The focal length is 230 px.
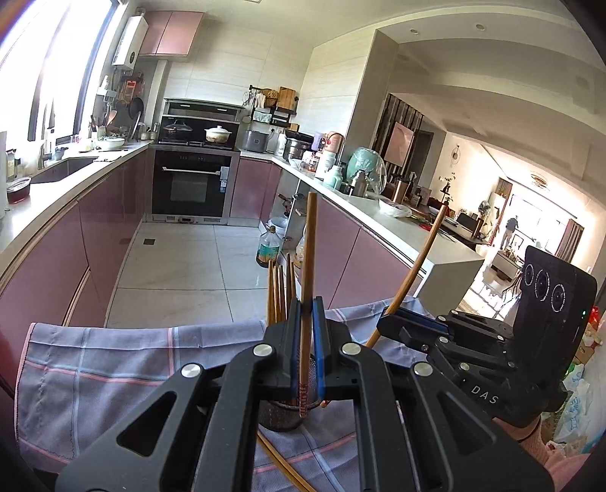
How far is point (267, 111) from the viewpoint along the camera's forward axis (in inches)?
93.08

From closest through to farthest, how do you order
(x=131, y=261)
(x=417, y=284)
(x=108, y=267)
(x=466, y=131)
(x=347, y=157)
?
(x=417, y=284), (x=108, y=267), (x=131, y=261), (x=347, y=157), (x=466, y=131)

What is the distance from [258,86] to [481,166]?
17.441 feet

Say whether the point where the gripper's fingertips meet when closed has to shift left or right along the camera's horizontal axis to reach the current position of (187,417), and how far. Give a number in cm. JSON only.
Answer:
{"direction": "left", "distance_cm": 3.3}

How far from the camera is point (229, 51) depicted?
1.84 metres

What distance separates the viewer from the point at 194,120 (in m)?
1.99

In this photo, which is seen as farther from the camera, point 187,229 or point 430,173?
point 430,173

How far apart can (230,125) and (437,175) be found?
12.904 feet

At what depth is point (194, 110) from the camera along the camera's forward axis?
6.579 ft

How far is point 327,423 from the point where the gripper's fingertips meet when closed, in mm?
263

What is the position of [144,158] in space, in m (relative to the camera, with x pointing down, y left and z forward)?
(-0.767, 1.431, 1.607)

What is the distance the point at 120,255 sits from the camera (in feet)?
4.02

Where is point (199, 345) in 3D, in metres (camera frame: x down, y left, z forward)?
(0.162, 0.171, 0.323)

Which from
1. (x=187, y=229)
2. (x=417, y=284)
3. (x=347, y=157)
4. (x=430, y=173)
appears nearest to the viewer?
(x=417, y=284)

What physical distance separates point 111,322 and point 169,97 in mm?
2292

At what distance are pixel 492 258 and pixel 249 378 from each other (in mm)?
5481

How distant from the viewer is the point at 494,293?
125.79 inches

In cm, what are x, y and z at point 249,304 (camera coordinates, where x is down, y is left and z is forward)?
(39.2, 36.4, 147.6)

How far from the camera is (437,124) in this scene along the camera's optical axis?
354.7 centimetres

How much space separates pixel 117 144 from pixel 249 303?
5.033 ft

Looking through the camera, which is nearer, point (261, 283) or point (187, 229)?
point (261, 283)

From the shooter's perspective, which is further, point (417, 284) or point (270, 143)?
point (270, 143)

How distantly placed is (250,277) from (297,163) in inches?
37.97

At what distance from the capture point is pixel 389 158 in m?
3.46

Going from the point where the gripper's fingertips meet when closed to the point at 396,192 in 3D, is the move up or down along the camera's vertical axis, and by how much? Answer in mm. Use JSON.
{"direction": "up", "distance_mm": 346}

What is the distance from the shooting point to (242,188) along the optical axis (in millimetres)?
2240

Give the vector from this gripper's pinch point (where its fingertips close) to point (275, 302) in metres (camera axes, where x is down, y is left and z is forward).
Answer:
(0.032, 0.034, 0.132)
